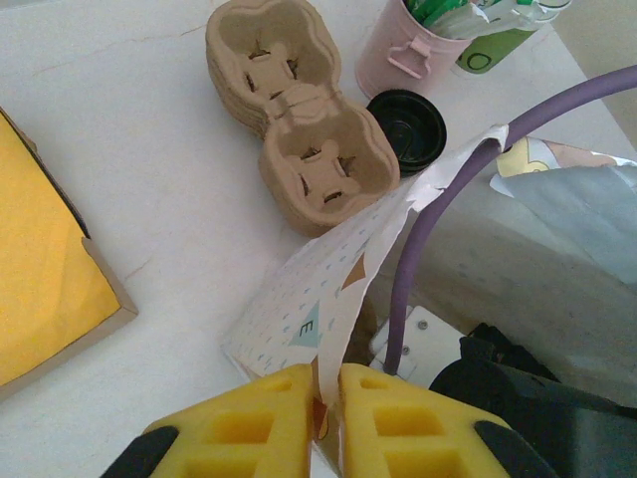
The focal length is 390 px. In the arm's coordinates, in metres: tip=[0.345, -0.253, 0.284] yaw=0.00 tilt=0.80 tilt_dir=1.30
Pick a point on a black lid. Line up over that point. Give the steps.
Black lid: at (412, 123)
Going straight down, the gripper lands at: (325, 384)
Gap right in the image ≈ 0.164 m
Gap up in the image ≈ 0.252 m
Image right, in the arm's axes = (cos(yaw), sin(yaw)) = (cos(0.00), sin(0.00)) = (1.000, 0.000)
Image up, in the arm's axes = (-sin(yaw), cos(yaw)) = (0.000, 1.000)
Move = gap right · image right + gap up · image up = 0.164 · (1.000, 0.000) + 0.252 · (0.000, 1.000) = (0.164, 0.252) m
New position = tip + move = (0.345, -0.253) + (0.164, 0.252) = (0.509, -0.001) m
Length of the move = √(0.164² + 0.252²) = 0.301 m
Lined up before moving (within 0.02 m)? 0.301 ≥ 0.02, so no
